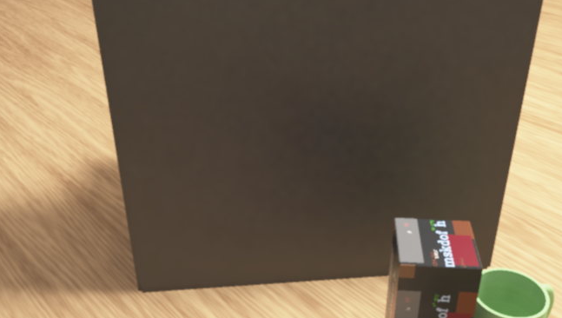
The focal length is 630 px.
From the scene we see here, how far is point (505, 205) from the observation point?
0.95m

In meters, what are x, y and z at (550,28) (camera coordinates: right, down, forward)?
(0.705, -0.342, 1.636)

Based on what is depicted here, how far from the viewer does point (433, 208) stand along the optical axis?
771mm

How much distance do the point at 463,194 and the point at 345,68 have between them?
0.23m

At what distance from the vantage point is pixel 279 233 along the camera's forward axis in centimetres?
76.9

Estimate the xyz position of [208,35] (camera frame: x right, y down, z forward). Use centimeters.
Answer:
(-7.3, -12.5, 63.3)

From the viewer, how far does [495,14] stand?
25.54 inches

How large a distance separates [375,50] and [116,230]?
47.3 cm

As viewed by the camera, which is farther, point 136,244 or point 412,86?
point 136,244

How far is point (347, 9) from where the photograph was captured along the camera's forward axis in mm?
632

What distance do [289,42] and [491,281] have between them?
0.34 meters

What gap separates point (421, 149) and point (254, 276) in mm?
265

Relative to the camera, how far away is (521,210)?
0.94 metres

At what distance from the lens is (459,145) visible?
28.64 inches

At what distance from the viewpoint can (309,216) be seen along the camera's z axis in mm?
760
